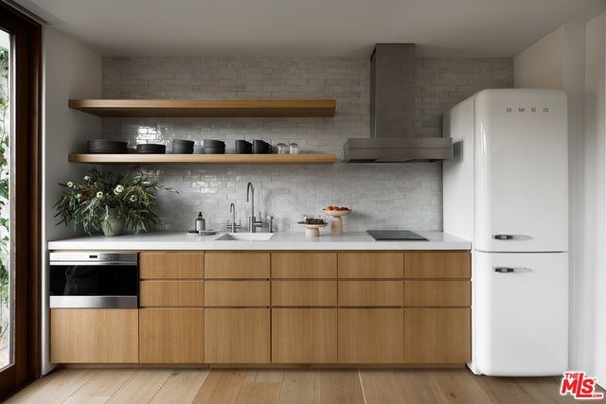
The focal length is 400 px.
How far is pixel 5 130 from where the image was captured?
2617mm

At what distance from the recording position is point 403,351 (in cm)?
284

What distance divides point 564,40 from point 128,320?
12.2 feet

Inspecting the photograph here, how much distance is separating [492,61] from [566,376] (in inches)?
102

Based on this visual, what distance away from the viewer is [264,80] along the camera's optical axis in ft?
11.6

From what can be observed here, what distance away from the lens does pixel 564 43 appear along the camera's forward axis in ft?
9.30

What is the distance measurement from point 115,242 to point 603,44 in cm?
362

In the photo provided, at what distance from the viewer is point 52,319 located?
2.85 meters

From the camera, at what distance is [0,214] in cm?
259

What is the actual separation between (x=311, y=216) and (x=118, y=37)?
7.02ft

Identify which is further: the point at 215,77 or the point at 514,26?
the point at 215,77

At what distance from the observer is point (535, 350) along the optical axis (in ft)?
8.86

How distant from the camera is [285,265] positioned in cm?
285

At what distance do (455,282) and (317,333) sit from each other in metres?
1.05

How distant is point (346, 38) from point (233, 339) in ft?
8.00

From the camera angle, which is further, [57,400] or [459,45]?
[459,45]

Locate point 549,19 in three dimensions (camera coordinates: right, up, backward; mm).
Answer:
(1733, 1284, -2785)

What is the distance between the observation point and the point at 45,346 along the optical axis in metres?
2.83

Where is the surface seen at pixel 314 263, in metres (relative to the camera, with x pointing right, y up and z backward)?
(0.09, -0.44, -2.85)

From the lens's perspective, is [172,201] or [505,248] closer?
[505,248]

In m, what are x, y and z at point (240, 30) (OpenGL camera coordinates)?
(-0.47, 1.29, -2.98)
